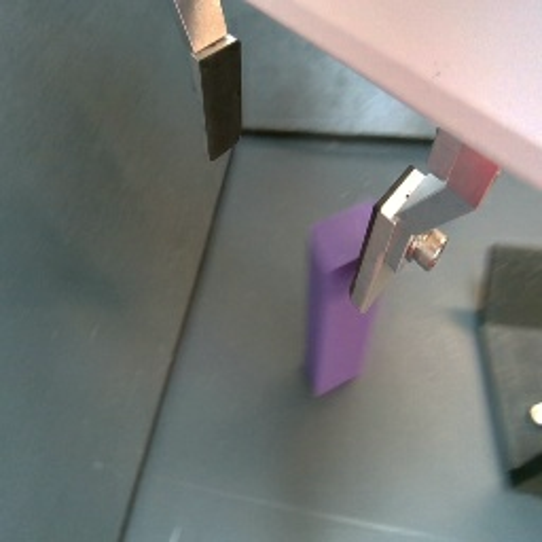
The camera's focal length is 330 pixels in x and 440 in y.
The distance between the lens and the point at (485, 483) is 0.185 m.
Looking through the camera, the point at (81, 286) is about 0.196 m away.
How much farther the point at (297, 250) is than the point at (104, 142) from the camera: 0.044 m.
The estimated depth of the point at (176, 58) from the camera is 0.300 m.
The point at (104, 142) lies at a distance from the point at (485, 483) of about 0.287 m.
